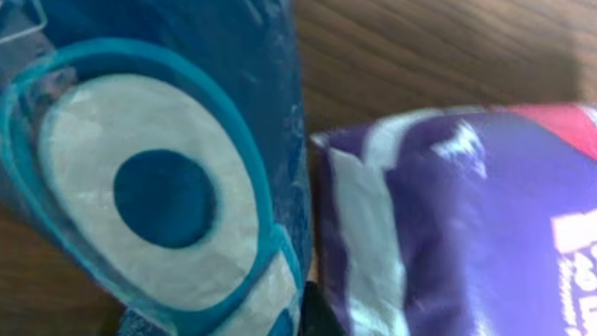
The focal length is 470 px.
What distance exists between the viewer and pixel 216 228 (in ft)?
0.197

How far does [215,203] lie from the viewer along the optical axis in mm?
59

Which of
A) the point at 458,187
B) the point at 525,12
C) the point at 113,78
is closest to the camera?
the point at 113,78

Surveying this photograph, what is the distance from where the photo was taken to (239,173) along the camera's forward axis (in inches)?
2.38

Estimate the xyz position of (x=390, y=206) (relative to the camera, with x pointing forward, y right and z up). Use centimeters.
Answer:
(9.2, 1.7, -0.7)

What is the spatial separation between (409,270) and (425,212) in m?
0.012

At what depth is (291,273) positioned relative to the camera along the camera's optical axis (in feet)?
0.222

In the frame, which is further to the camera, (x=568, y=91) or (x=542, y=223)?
(x=568, y=91)

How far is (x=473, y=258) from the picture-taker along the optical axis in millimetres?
87

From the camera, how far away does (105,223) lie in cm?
5.6

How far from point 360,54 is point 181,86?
8.9cm

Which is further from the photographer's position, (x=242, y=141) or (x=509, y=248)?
(x=509, y=248)

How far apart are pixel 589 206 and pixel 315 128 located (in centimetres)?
6.4

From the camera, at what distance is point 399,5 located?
0.143 metres

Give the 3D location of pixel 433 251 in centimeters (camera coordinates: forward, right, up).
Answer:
(8.8, 2.4, -1.5)

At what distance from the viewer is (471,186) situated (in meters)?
0.087

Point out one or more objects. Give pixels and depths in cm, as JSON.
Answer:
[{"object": "blue packet", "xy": [142, 99], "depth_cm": 5.5}]
